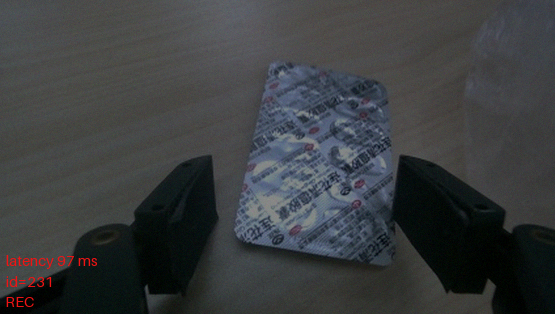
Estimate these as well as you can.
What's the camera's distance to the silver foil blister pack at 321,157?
Roughly 11.5 centimeters.
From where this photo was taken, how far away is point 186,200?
It's 7.2 centimeters away.
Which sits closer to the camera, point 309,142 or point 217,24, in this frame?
Point 309,142, I think.
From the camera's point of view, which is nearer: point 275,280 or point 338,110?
The closer one is point 275,280.
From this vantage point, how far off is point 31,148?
Around 11.1 centimeters.
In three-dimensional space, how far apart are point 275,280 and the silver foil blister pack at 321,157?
roughly 4.9 centimeters
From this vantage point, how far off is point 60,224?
I'd say 9.9 centimeters.
